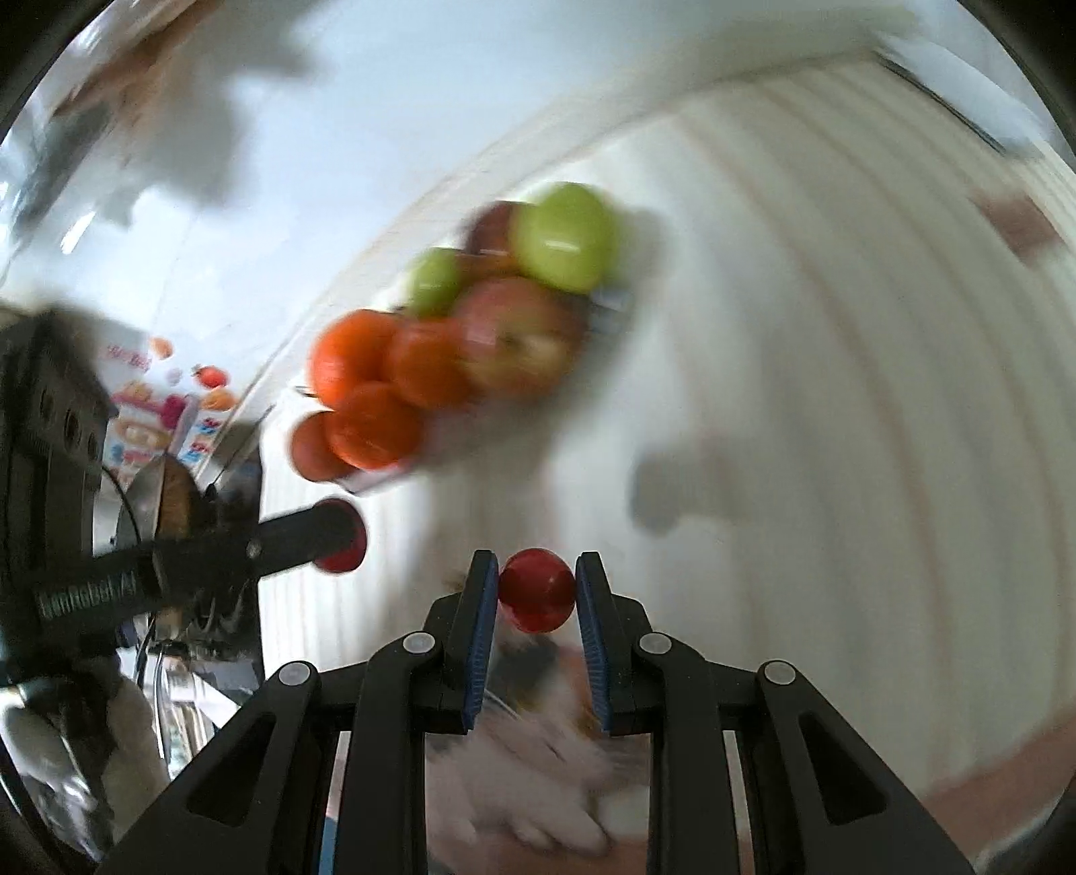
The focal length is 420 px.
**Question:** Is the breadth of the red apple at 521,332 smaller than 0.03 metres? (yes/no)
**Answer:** No.

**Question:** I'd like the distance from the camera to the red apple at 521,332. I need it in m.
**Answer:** 0.182 metres.

